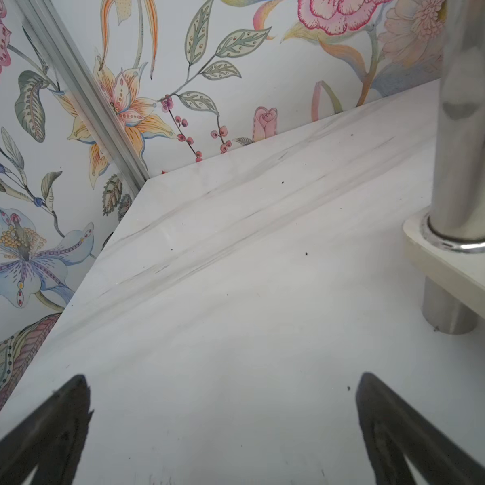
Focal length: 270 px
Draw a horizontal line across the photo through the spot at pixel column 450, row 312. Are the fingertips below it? Yes.
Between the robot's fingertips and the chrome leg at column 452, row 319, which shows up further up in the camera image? The chrome leg at column 452, row 319.
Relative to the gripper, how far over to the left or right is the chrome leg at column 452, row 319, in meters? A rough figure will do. Right by 0.13 meters.
